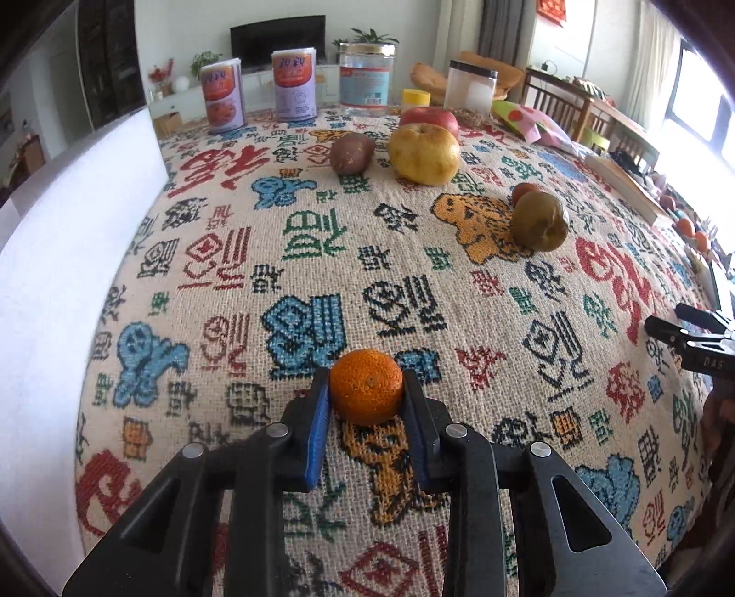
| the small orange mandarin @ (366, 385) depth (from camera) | 10 cm |
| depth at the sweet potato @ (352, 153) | 21 cm |
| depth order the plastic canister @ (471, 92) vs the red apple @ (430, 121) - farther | the plastic canister |
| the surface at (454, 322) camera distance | 15 cm |
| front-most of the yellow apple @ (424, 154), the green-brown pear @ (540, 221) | the green-brown pear |
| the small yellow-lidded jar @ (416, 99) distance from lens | 36 cm |
